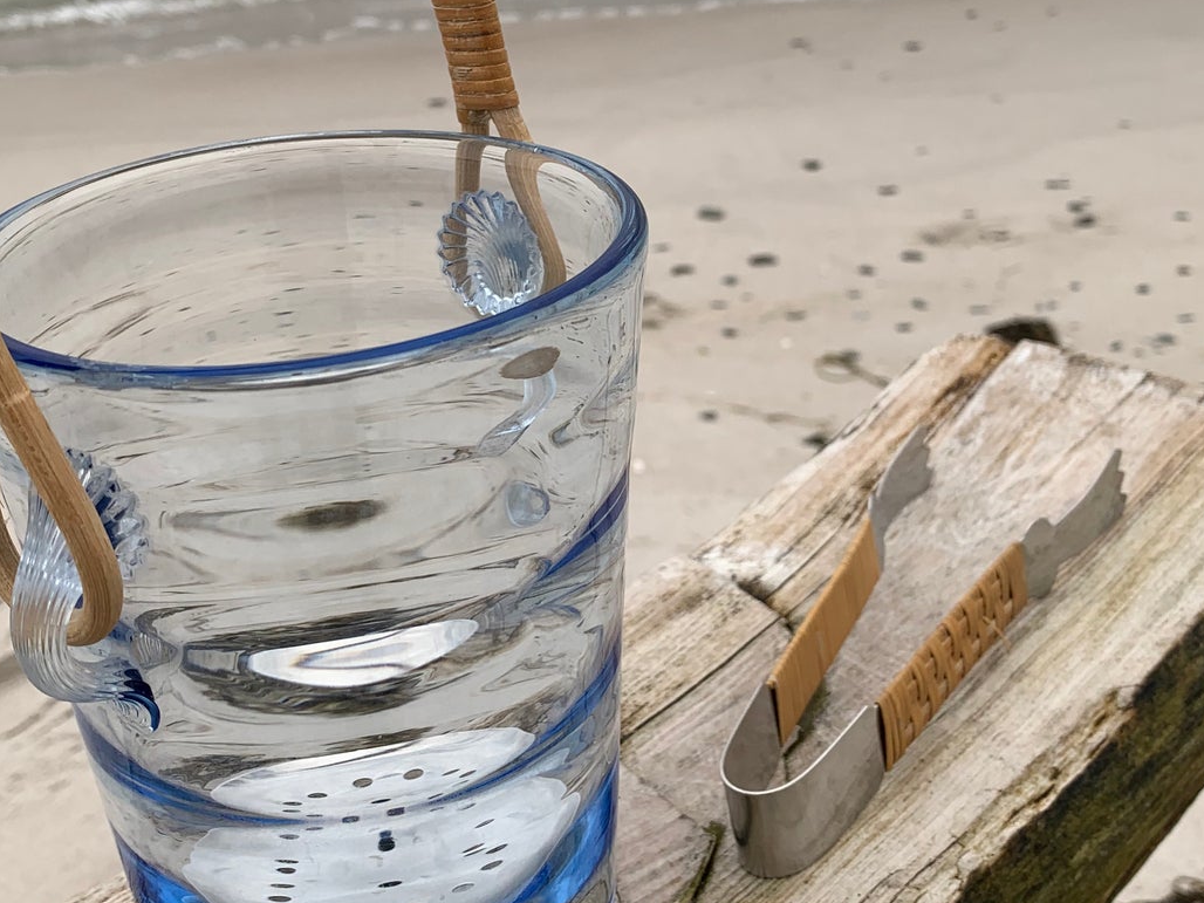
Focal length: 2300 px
**Question:** Which one is more distant from the lens: the point at (866,841) or the blue glass rim?
**Answer:** point at (866,841)

**Question:** Can you tell how far the point at (682,828) is from the camera? Give it in inches. No need to be exact.
**Answer:** 22

**Question:** Range to the point at (674,788)? Give it in inches. No need to be exact.
**Answer:** 23

**Question:** Tell me the distance from the viewpoint to the point at (87,293). Give it in inches. No need to be exact.
**Answer:** 18

